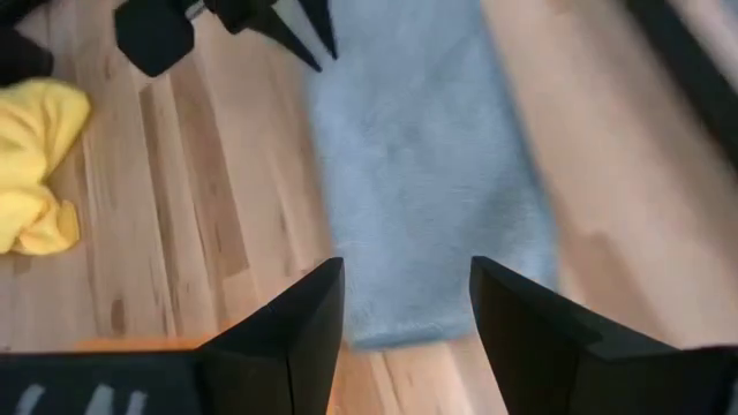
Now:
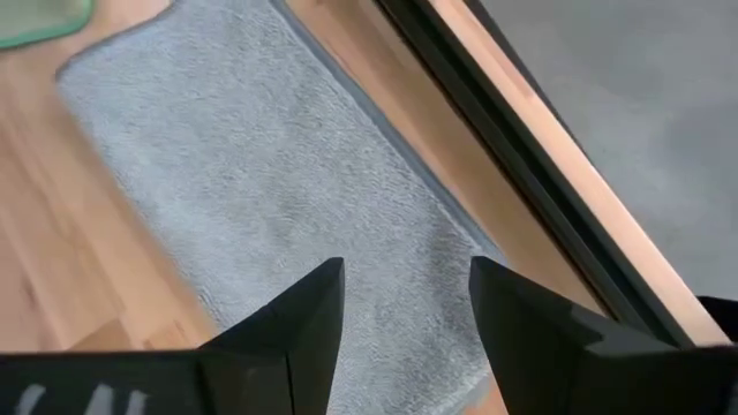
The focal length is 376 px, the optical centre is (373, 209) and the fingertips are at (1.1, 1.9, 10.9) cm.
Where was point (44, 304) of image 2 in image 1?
[291, 232]
